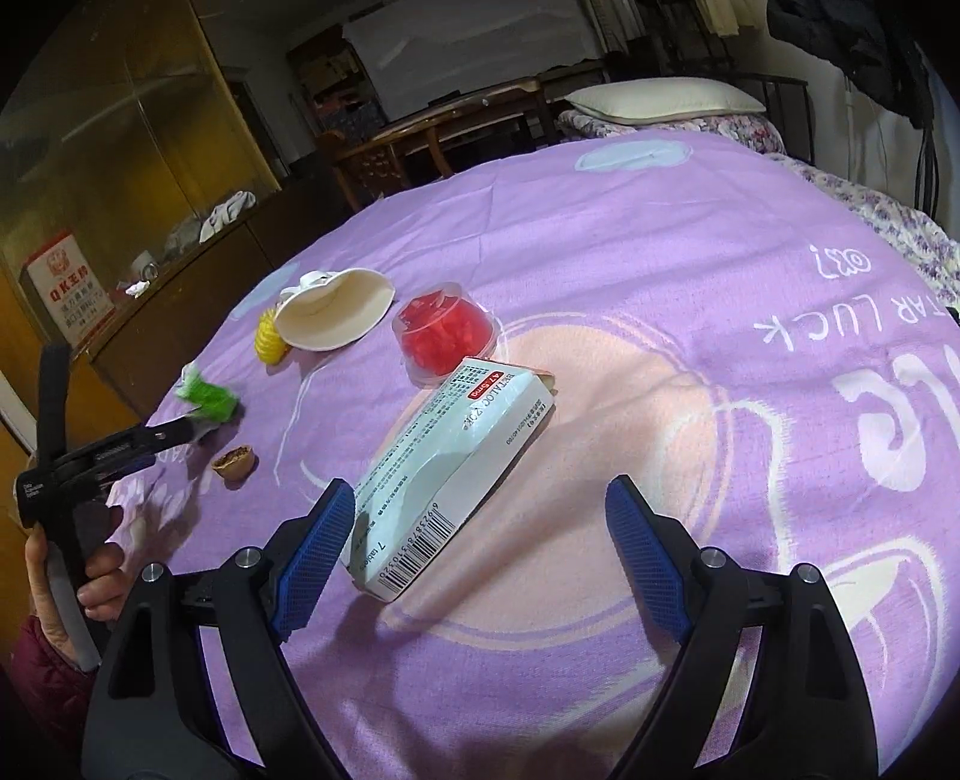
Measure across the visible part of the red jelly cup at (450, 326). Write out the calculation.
True size: about 4.8 cm
Edge pixels: (402, 353), (482, 309)
Size in the image = sqrt((482 - 402)^2 + (353 - 309)^2) = 91 px
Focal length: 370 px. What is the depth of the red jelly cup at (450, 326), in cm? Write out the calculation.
Depth = focal length * true size / size in the image = 370 * 4.8 / 91 = 19.5 cm
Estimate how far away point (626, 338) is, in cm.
16.5
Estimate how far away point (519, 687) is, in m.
0.081
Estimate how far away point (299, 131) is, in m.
2.296
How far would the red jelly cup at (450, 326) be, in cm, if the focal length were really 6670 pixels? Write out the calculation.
Depth = focal length * true size / size in the image = 6670 * 4.8 / 91 = 351.8 cm
